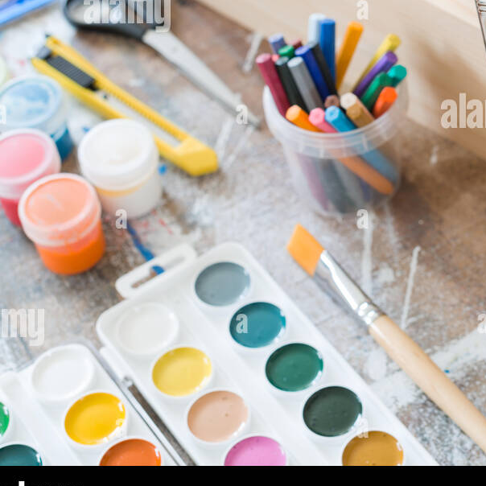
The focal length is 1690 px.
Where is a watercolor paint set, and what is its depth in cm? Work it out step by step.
Location: (244, 369)
Edges: (118, 287), (435, 463)
Apparent size = √((435 − 118)² + (463 − 287)²) = 363 px
True size ≈ 16.8 cm
Depth = focal length × true size / apparent size = 1690 × 16.8 / 363 = 78.2 cm
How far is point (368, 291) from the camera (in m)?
0.821
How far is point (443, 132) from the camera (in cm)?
88.6
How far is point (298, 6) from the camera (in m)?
0.892
